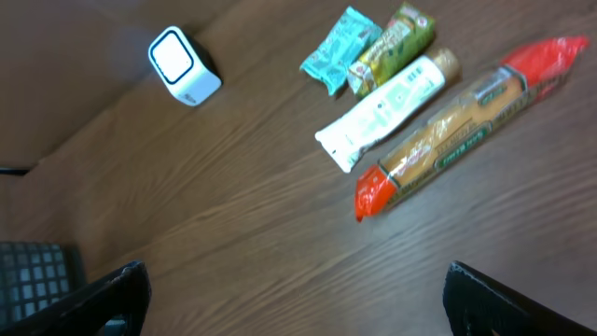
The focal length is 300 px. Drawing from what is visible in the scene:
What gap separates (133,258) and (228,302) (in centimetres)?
26.4

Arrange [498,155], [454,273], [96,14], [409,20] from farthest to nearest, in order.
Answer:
[96,14] > [409,20] > [498,155] > [454,273]

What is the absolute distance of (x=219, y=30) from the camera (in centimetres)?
63.2

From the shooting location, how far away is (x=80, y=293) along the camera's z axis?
7.1 cm

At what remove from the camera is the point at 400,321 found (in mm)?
406

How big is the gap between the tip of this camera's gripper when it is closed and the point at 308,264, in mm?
399

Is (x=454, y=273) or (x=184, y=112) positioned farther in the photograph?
(x=184, y=112)

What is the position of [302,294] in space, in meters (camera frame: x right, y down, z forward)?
(0.011, 0.200, 0.472)

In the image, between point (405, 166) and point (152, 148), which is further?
point (152, 148)

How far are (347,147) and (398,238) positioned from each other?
14.8 centimetres

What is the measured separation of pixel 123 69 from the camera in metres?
0.70

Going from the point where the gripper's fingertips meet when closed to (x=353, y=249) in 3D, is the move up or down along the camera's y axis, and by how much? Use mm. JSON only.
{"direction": "down", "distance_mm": 88}

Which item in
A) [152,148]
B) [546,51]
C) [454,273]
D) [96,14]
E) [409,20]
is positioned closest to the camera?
[454,273]

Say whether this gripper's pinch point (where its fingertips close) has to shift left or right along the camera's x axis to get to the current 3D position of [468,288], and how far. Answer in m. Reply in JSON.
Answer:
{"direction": "right", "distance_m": 0.047}

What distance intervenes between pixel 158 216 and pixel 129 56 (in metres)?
0.36

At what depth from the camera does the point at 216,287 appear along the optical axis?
0.55 metres

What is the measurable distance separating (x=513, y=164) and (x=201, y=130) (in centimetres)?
52.5

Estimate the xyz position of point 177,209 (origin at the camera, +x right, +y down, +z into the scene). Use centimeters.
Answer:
(-24.0, 8.7, 61.4)

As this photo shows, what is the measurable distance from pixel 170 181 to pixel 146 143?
0.12m

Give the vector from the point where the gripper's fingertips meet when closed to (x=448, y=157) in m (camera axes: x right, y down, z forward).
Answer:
(0.189, -0.046, 0.278)

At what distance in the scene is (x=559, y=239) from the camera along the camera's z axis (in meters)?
0.34

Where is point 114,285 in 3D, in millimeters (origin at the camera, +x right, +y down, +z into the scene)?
(-47, 31, 78)

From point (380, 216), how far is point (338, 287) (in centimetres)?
12.3

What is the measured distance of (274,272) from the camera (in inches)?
19.64

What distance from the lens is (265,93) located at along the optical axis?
0.56m

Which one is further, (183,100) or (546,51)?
(183,100)

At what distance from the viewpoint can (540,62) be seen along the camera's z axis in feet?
1.06
